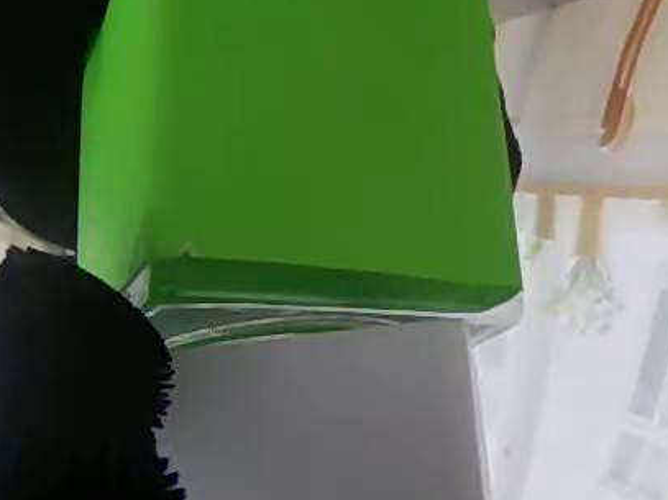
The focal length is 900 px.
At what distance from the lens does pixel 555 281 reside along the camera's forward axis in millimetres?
737

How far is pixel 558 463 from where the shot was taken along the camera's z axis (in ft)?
2.224

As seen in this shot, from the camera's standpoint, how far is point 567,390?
0.694m

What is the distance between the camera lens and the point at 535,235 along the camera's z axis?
76.7cm

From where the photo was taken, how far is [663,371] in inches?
23.25

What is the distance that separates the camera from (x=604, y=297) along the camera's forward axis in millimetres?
676

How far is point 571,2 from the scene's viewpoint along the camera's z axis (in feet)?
2.518

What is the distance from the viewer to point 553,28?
783 millimetres

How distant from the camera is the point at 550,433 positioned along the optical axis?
69.9cm
